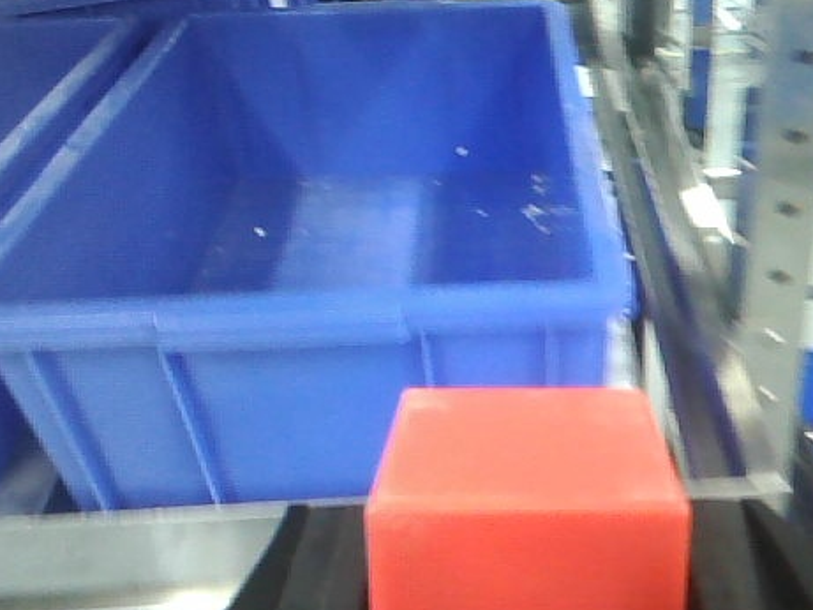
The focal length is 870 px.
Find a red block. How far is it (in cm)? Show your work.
Location: (528, 513)
Edges: (369, 578), (686, 578)
Span in the image = 686 − 369 = 317 px
True span ≈ 3.3 cm
Depth = focal length × true span / span in the image = 870 × 3.3 / 317 = 9.1 cm
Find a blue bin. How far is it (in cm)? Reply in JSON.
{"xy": [288, 238], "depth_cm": 79.3}
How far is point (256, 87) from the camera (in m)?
0.828
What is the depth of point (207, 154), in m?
0.798
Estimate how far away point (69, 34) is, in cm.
79.0
